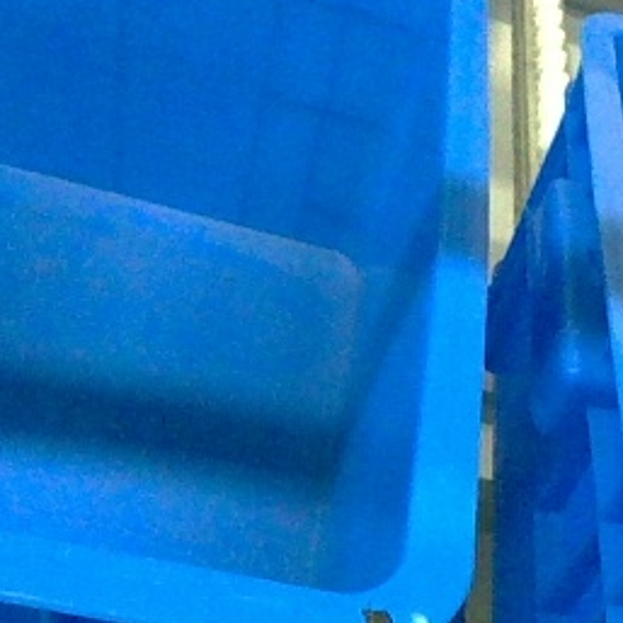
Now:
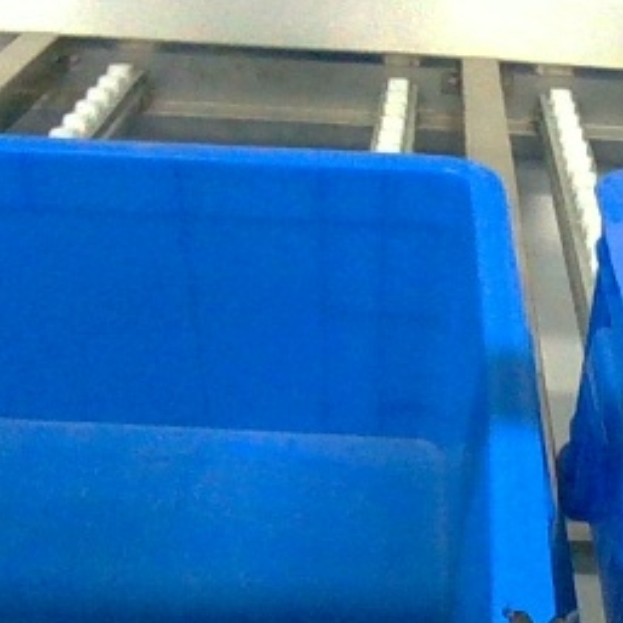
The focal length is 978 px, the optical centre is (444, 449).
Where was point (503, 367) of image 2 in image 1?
[456, 198]
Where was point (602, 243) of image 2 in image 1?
[576, 88]
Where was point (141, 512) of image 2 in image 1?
[27, 269]
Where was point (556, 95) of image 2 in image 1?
out of view
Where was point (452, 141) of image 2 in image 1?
out of view
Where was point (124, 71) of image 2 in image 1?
out of view
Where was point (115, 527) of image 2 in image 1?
out of view
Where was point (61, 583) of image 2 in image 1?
out of view
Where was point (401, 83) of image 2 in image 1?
out of view
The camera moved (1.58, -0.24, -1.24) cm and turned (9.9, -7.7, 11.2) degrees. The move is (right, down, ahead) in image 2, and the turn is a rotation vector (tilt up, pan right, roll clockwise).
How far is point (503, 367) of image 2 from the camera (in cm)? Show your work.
Match in image 1: (456, 198)
Lens distortion: small
With the camera's turn undone = (456, 198) rotated by (-9.9, 7.7, -11.2) degrees = (554, 360)
Parallax in x = 554 - 503 = 51 px
Pixels from centre = 554 - 444 = 110 px
Depth = (focal length × move right - pixels from centre × move ahead) / parallax = (978 × 1.58 - 110 × (-1.24)) / 51 = (1545.24 - (-136.4)) / 51 = 1681.64 / 51 = 33.0 cm
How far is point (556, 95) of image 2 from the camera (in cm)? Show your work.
Match in image 1: out of view, so can't triangulate
Estimated depth ≈ 96.9 cm
